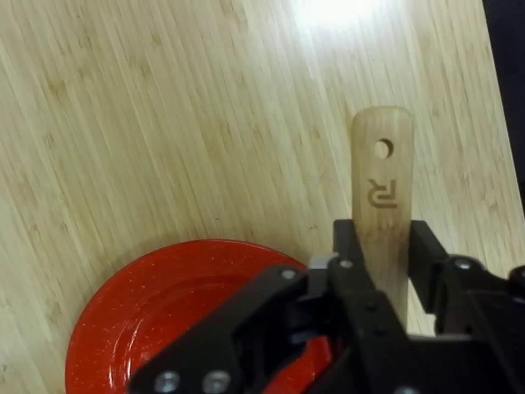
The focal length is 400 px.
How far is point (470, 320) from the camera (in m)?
0.096
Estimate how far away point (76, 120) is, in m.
0.330
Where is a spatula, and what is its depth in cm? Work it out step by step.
Pixel: (382, 219)
Endpoints: (352, 217), (411, 216)
Span in pixels = sqrt((411 - 352)^2 + (217 - 216)^2) = 59 px
Actual span: about 2.3 cm
Depth = focal length * actual span / span in pixels = 400 * 2.3 / 59 = 15.6 cm
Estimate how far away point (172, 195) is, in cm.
34.4
